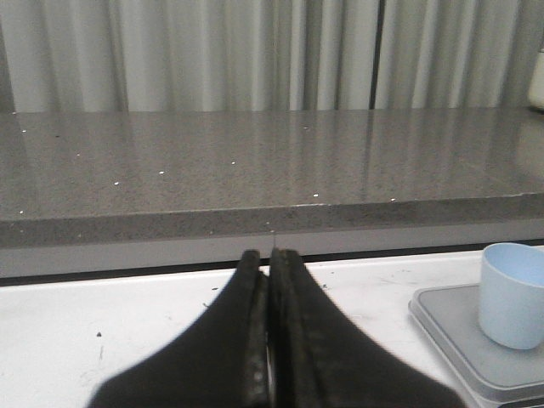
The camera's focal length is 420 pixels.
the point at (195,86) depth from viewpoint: 114 centimetres
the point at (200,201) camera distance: 59 centimetres
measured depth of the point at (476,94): 131 centimetres
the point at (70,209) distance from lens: 55 centimetres
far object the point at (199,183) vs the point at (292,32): the point at (292,32)
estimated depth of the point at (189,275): 58 centimetres
